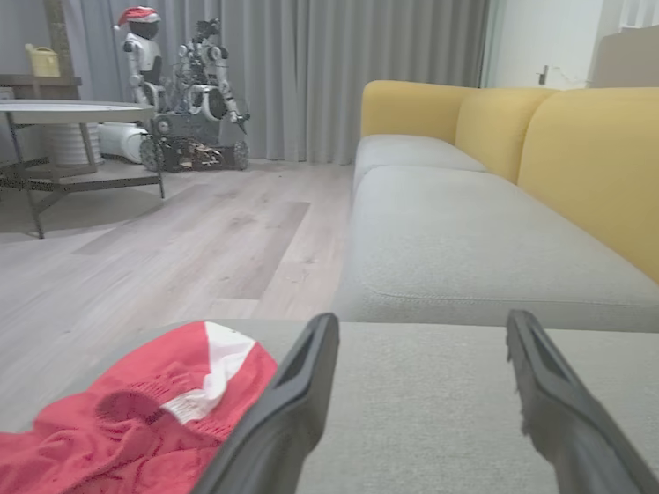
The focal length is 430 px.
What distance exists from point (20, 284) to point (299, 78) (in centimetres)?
274.1

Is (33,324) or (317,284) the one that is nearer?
(33,324)

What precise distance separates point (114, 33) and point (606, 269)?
4013 millimetres

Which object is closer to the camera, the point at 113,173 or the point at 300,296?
the point at 300,296

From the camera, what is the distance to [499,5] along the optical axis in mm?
3070

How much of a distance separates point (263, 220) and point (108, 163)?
70.49 inches

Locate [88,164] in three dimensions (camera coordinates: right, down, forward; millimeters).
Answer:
(-1484, -508, 3075)

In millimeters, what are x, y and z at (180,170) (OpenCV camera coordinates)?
(-985, -509, 3226)

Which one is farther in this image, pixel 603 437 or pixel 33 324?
pixel 33 324

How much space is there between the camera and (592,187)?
100.1 cm

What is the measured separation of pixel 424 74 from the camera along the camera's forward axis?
3.570m

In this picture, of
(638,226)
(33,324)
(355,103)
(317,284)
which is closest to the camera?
(638,226)

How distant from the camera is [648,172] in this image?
77.6 centimetres

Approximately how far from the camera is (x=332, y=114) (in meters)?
3.739

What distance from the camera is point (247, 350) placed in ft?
1.203

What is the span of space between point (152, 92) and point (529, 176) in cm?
292.5

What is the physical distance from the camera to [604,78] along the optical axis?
5.049 feet

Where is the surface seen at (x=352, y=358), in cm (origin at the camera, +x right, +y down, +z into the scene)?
(2.2, 10.6, 40.3)

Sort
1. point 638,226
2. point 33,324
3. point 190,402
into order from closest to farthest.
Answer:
point 190,402, point 638,226, point 33,324

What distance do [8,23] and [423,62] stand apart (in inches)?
105.78

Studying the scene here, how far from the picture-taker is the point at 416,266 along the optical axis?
68.6 centimetres

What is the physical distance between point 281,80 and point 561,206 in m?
2.977

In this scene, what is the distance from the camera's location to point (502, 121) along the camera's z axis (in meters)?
1.775
